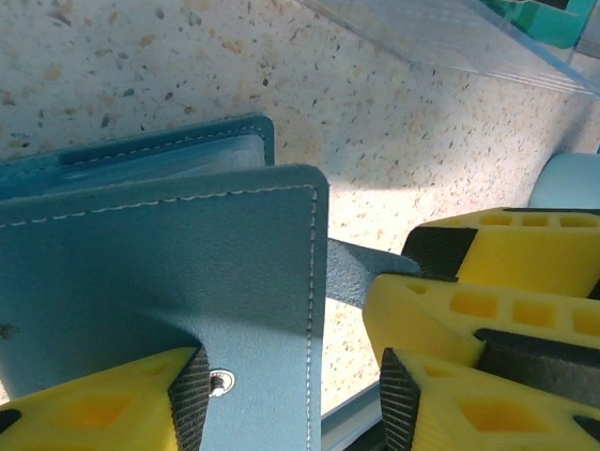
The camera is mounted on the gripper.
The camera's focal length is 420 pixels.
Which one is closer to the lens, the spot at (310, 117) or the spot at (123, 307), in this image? It's the spot at (123, 307).
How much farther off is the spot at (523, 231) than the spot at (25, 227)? Close to 6.4 centimetres.
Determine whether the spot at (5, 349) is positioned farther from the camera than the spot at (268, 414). No.
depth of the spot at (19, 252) Around 7.1 centimetres.
